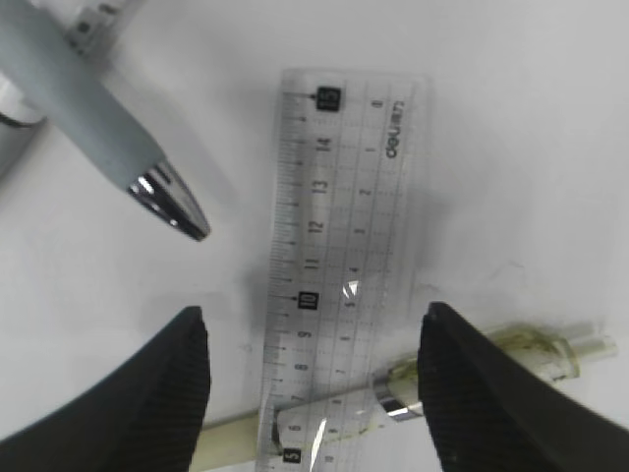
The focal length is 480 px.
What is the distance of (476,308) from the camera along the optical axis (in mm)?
132

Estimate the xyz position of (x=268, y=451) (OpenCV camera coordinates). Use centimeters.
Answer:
(-1.4, 6.9, 14.3)

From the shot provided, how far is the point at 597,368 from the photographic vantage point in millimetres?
142

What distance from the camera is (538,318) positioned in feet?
0.437

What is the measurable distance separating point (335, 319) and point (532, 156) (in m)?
0.064

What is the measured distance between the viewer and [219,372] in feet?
0.465

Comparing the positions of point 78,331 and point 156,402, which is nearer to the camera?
point 156,402

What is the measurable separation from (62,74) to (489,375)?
0.295 feet

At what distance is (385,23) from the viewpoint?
99 millimetres

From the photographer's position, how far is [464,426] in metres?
0.090

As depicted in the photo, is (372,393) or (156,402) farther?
(372,393)

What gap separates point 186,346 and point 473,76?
0.271 feet

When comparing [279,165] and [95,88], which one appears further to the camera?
[279,165]

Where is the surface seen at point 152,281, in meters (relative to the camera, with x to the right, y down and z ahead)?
(-0.043, 0.017, 0.127)

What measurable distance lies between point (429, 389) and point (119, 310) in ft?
0.271

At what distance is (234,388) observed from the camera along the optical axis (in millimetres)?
144

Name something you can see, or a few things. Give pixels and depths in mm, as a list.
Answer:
- ruler (339, 266): 123 mm

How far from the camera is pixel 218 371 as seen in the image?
141mm
